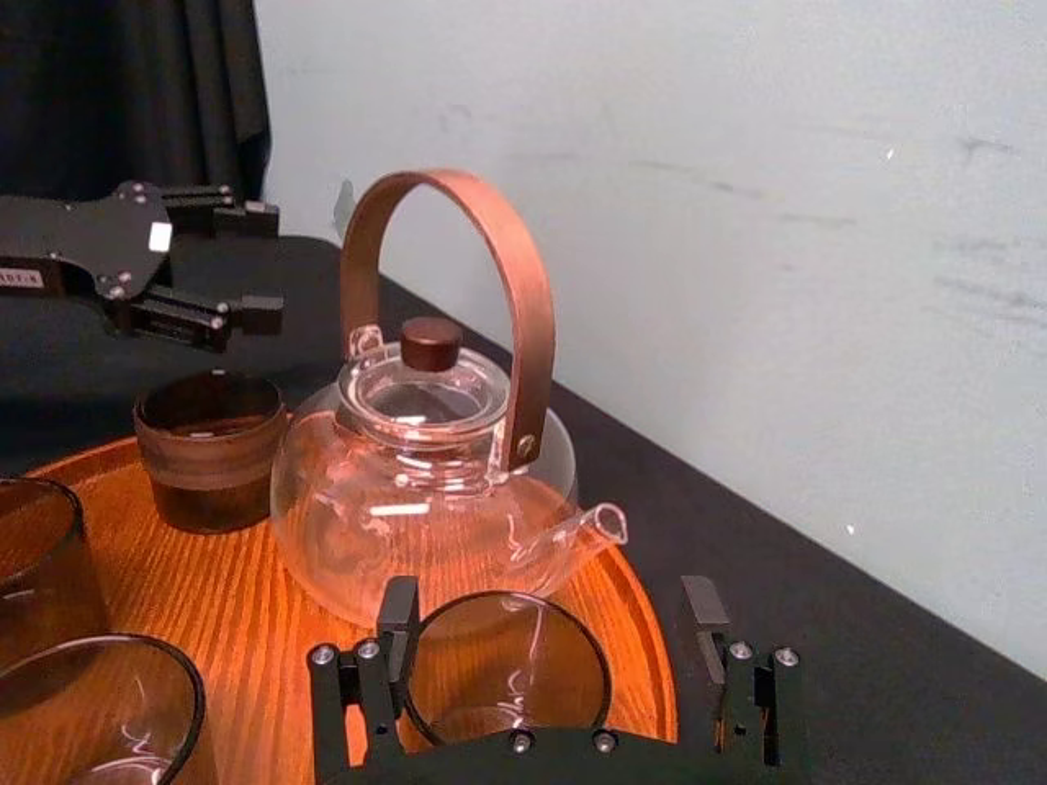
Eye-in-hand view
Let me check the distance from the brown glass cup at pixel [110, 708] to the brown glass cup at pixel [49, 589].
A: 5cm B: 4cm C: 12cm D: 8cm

A

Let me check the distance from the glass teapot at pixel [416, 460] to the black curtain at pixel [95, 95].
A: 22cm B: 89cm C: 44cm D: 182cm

B

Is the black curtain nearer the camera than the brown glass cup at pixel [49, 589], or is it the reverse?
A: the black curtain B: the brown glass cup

B

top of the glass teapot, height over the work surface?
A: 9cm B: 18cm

B

